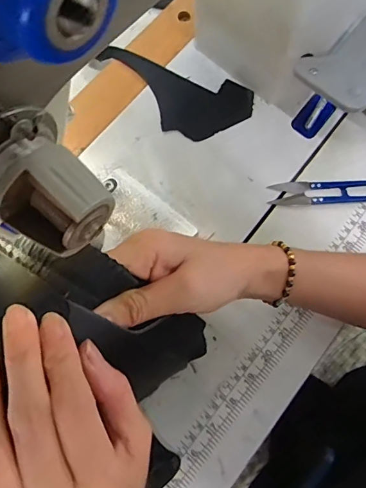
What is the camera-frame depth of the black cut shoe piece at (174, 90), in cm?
44.1
